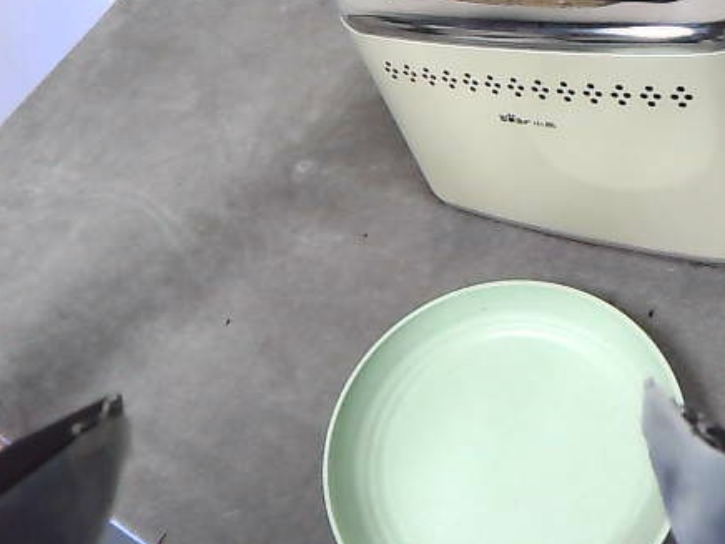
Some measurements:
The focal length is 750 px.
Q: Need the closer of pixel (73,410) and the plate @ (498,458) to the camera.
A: the plate @ (498,458)
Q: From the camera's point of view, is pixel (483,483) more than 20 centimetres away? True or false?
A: true
